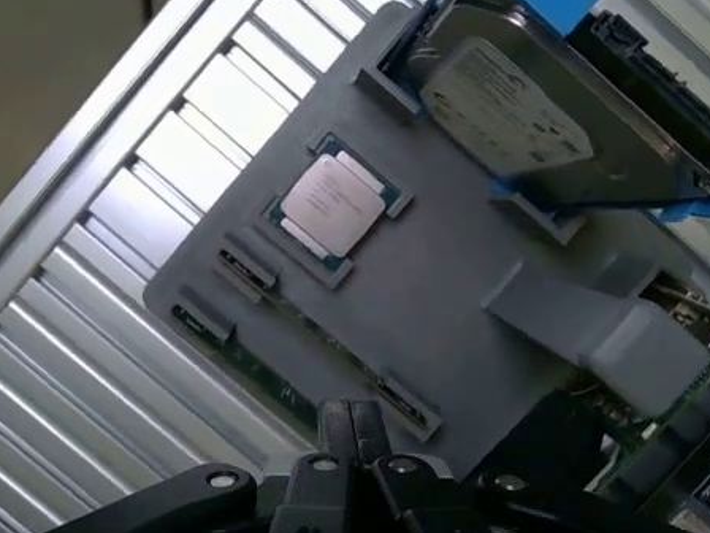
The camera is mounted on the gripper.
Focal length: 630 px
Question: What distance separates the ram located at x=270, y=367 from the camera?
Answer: 33.3 cm

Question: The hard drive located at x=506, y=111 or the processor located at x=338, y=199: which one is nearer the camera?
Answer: the hard drive

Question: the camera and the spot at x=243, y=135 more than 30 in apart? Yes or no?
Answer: no

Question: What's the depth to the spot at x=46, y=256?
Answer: 32.7 cm

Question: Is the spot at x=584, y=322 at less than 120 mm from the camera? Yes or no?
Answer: no

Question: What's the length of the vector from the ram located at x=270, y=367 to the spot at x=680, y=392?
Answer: 19.7 cm

